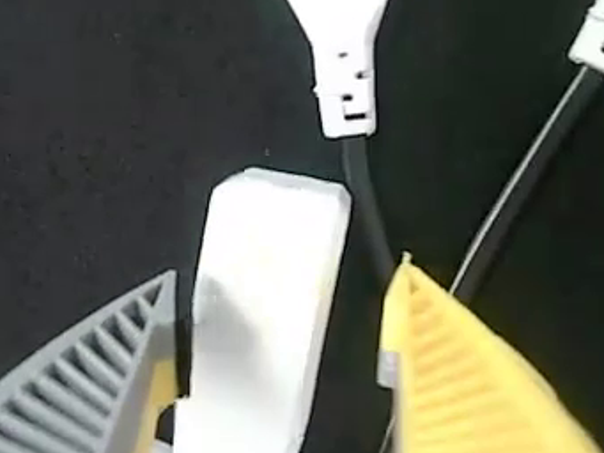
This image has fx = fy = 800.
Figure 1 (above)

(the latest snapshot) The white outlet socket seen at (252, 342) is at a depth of 128 millimetres.
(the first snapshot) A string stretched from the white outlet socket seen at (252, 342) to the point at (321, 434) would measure 34 millimetres.
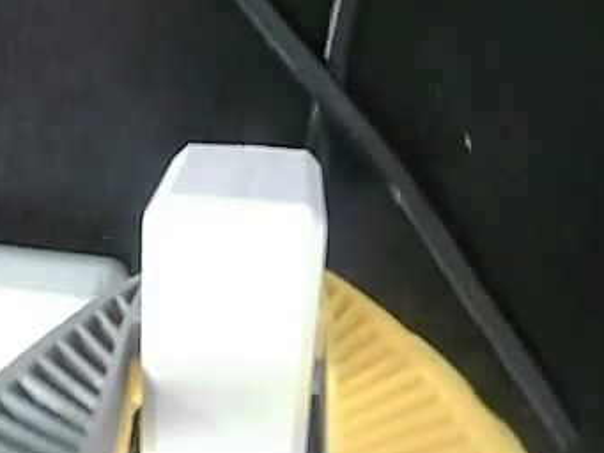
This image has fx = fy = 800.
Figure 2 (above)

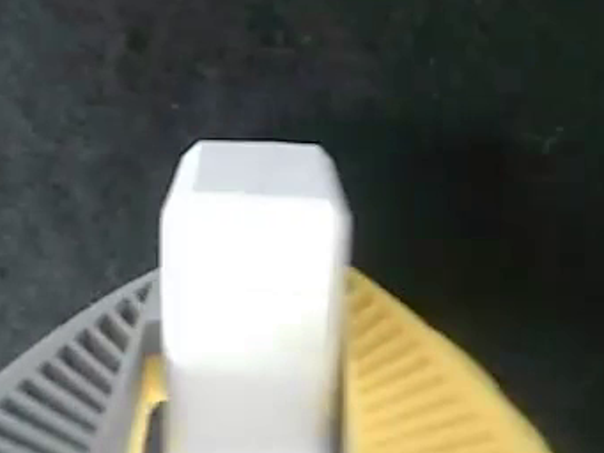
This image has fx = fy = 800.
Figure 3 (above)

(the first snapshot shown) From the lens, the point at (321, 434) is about 153 millimetres away.
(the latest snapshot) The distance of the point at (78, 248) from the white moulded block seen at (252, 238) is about 52 millimetres.
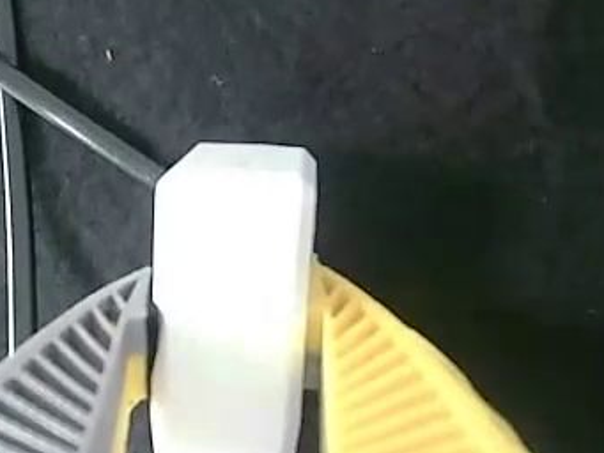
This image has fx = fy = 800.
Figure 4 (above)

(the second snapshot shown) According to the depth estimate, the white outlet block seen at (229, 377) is 108 millimetres from the camera.
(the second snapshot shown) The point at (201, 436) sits 111 millimetres from the camera.
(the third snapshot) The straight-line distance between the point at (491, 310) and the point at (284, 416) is 41 millimetres.
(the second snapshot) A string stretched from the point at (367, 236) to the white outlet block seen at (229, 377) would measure 57 millimetres.
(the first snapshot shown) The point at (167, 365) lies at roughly 115 millimetres from the camera.
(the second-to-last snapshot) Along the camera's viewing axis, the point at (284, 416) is 104 millimetres out.
